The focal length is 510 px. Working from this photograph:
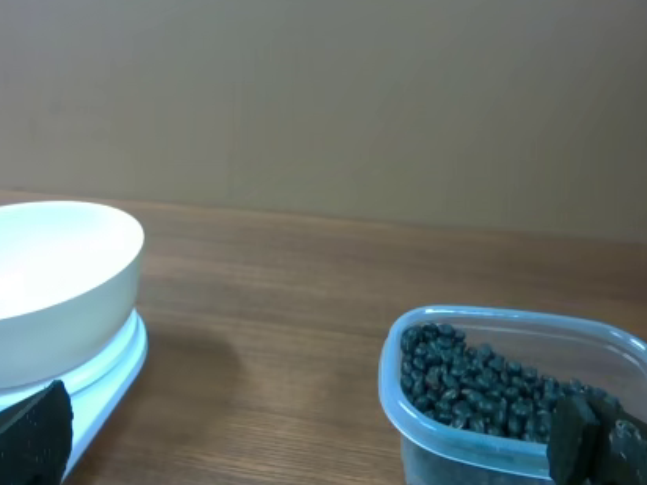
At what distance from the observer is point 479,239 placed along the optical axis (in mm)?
595

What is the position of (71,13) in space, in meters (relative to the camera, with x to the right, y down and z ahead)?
(-0.296, -0.270, 0.585)

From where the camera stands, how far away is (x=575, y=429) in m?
0.092

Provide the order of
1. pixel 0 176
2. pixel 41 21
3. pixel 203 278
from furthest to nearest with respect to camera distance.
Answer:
pixel 0 176, pixel 41 21, pixel 203 278

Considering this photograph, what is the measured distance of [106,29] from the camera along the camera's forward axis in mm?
587

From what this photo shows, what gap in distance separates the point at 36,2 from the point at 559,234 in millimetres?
679

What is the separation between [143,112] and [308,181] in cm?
22.2

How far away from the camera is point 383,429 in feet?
1.111

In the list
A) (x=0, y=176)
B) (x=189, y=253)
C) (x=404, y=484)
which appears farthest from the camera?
(x=0, y=176)

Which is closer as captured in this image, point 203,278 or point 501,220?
point 203,278

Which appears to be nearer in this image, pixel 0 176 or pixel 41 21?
pixel 41 21

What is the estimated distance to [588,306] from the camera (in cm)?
47.5

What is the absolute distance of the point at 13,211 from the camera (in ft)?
1.274

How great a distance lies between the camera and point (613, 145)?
555 millimetres

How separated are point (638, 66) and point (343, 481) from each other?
0.496 m

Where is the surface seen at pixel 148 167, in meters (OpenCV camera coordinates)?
(-0.228, -0.098, 0.658)

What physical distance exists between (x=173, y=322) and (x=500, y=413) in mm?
280

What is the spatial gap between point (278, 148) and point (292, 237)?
0.115 metres

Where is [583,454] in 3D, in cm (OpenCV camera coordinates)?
(4.5, 3.7, 8.9)

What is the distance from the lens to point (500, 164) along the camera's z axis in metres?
0.583

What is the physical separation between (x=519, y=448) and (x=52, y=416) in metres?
0.209

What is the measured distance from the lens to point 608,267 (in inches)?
21.45

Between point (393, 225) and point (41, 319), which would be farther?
point (393, 225)
